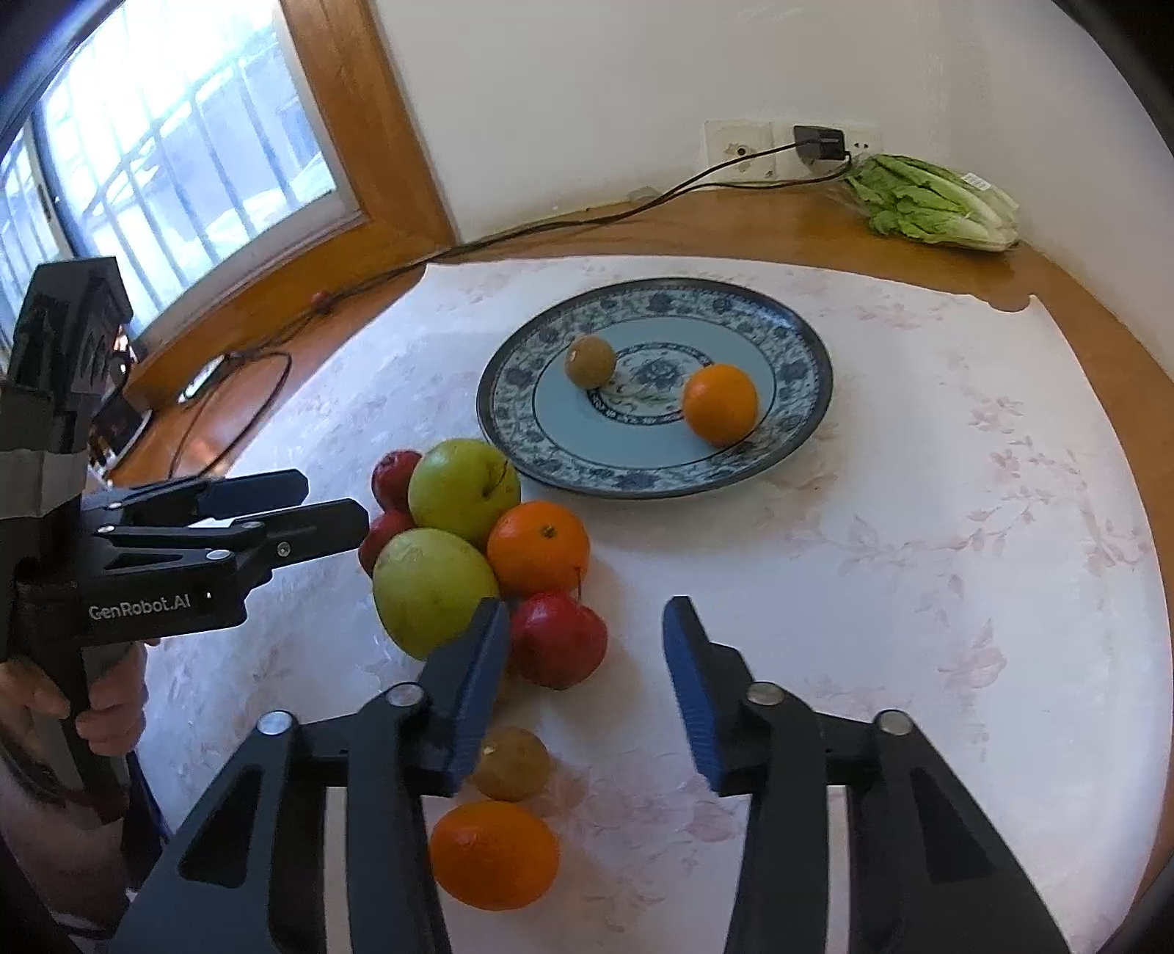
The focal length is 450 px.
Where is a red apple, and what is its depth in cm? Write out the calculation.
Pixel: (558, 641)
Opposite edges: (559, 690), (560, 591)
Size in pixels = √((560 - 559)² + (690 - 591)²) = 99 px
Real size ≈ 3.1 cm
Depth = focal length × real size / size in pixels = 450 × 3.1 / 99 = 14.1 cm
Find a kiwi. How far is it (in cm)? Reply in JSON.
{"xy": [512, 764], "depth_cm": 11.4}
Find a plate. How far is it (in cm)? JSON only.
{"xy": [800, 346], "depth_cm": 20.5}
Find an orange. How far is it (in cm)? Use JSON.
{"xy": [494, 853], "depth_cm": 8.8}
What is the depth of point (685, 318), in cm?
25.3
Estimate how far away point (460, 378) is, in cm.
27.0
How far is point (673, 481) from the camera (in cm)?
17.3
